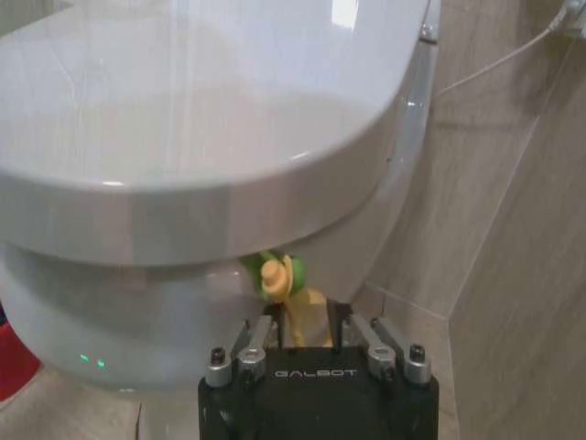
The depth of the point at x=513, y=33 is sixty-one centimetres.
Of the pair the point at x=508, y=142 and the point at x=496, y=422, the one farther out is the point at x=508, y=142.
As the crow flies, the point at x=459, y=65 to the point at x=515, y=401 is fifty-one centimetres.
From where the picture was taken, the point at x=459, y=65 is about sixty-five centimetres away.
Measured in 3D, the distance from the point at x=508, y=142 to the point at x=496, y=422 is forty-three centimetres.
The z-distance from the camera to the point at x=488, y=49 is sixty-three centimetres.
